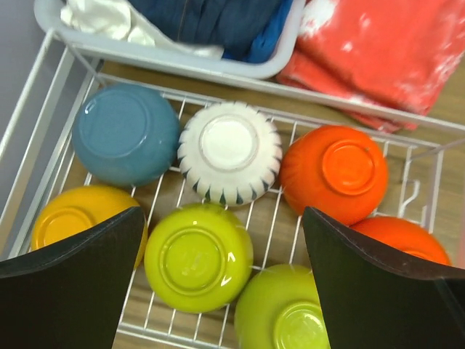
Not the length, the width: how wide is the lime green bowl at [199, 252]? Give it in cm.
roughly 10.2cm
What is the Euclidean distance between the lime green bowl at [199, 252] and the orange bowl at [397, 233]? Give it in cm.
Somewhere around 18.5cm.
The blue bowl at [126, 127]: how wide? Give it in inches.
Just about 4.1in.
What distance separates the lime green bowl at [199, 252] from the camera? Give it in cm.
Roughly 25.6cm.
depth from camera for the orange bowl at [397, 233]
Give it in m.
Looks like 0.263m.
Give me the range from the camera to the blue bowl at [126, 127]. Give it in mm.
278mm.
